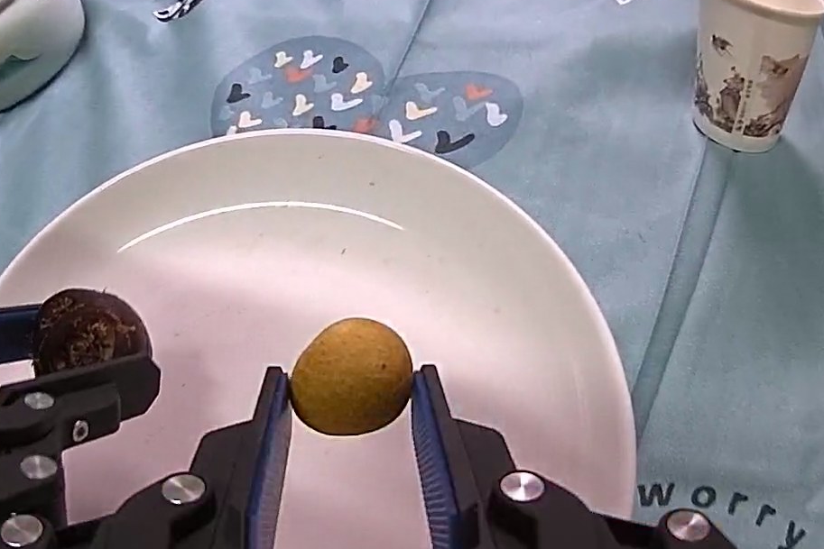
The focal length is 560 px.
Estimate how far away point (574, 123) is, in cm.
25.7
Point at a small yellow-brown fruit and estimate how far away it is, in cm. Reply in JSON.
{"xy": [354, 372], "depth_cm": 11.1}
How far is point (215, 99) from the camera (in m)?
0.30
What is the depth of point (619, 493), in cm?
13.3
